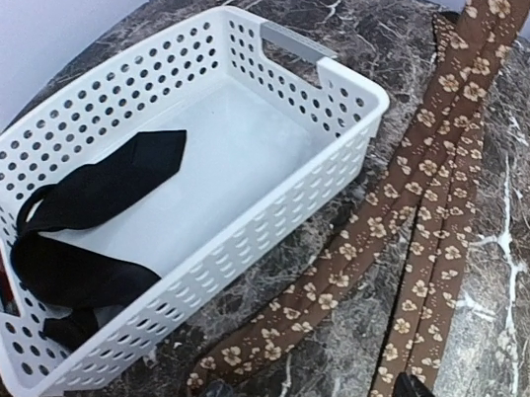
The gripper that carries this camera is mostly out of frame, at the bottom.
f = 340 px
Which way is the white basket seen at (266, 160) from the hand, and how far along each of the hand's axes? In the end effector's own frame, reaching the white basket takes a move of 1.5 inches to the left, 0.6 inches up and 8.4 inches forward.
